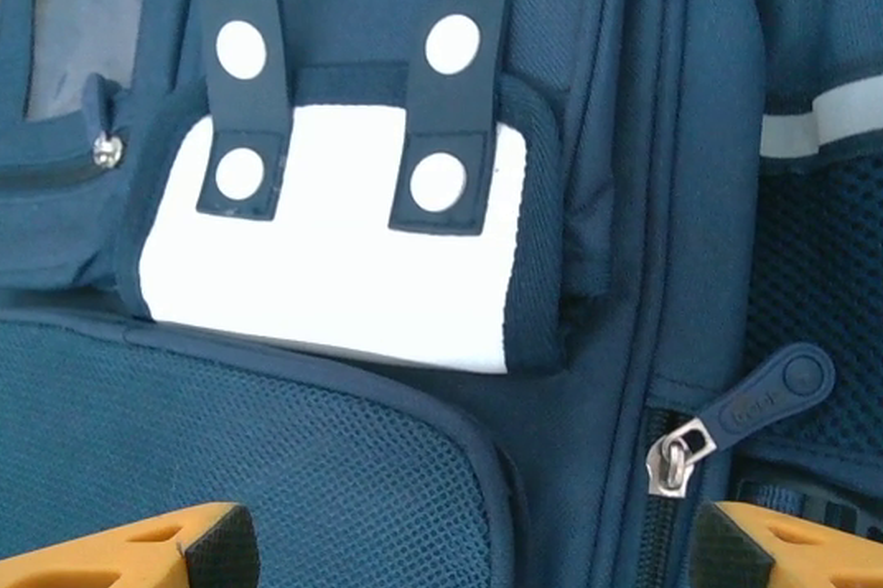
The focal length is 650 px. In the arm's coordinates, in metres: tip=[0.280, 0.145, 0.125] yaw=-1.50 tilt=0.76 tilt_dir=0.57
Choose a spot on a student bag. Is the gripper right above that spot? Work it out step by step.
Student bag: at (359, 485)
Spot straight below the gripper: (576, 494)
Error right in the picture ~ -0.045 m
Error up in the picture ~ 0.001 m
Picture right, in the arm's axes = (cos(yaw), sin(yaw)) = (cos(-1.50), sin(-1.50)) = (0.071, -0.997)
Picture up, in the arm's axes = (-sin(yaw), cos(yaw)) = (0.997, 0.071)
Move = error right * picture right + error up * picture up = -0.045 * (0.071, -0.997) + 0.001 * (0.997, 0.071) = (-0.002, 0.045) m
New position = tip + move = (0.280, 0.145) + (-0.002, 0.045) = (0.278, 0.190) m
Distance to move = sqrt((-0.002)**2 + 0.045**2) = 0.045 m
Lined up (within 0.02 m)? 0.045 >= 0.02, so no
